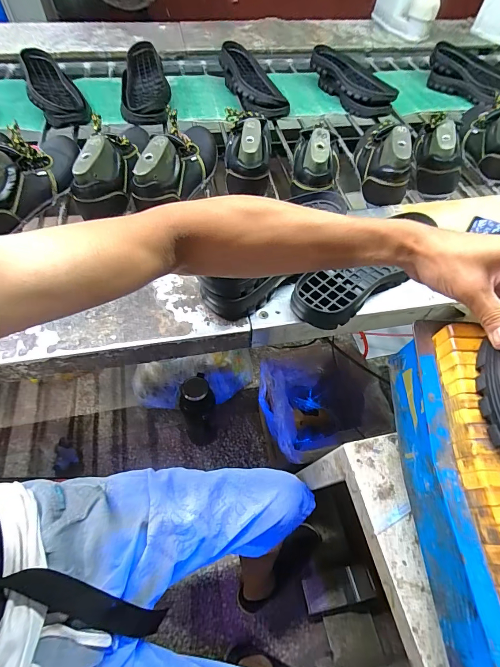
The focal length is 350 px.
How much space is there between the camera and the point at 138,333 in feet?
1.543

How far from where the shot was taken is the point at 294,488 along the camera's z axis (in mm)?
586

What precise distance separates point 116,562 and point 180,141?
2.186 ft

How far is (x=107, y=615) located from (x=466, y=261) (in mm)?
534

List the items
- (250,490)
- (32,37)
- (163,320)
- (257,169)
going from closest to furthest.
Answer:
(163,320) → (250,490) → (257,169) → (32,37)

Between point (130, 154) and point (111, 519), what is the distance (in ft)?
2.000

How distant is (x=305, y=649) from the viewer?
2.675 feet

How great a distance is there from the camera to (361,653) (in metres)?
0.786

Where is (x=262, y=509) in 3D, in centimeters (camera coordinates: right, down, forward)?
(2.0, 27.7, 54.3)

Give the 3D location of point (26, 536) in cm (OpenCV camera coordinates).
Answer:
(-27.0, 24.5, 41.7)

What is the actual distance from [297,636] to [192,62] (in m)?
1.613

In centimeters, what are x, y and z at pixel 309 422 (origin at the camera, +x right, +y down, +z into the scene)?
(17.1, 25.3, 98.7)

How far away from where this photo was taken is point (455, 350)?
1.047 ft

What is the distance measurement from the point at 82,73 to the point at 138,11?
457 millimetres

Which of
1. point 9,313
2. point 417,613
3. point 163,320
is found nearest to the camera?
point 9,313

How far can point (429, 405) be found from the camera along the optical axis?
0.330m

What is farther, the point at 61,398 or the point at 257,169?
the point at 61,398

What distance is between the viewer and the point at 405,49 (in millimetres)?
1175

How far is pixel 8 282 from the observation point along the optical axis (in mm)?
220

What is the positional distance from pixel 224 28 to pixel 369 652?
1.786 metres

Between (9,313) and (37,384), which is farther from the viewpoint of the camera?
(37,384)

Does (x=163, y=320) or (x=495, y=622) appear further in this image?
(x=163, y=320)

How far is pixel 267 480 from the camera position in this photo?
1.901 feet
